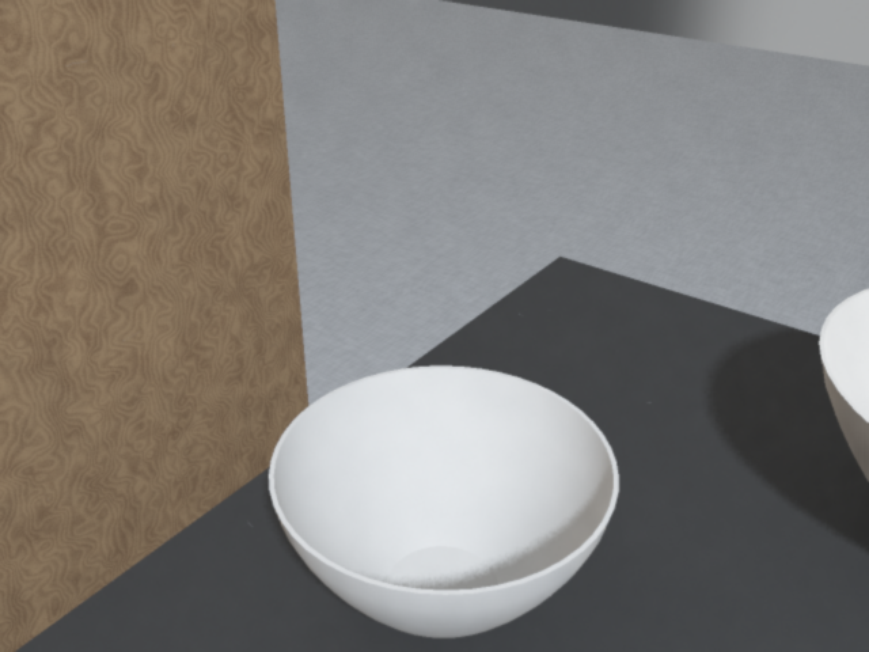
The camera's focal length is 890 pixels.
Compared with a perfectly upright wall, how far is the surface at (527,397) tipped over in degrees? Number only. 11
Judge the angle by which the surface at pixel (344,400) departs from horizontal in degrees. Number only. 79
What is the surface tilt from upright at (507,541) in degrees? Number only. 40
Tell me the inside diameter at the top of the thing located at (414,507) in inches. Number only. 6.5
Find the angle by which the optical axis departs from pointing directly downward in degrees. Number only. 59
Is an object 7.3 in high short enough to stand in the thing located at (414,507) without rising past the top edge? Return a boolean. False
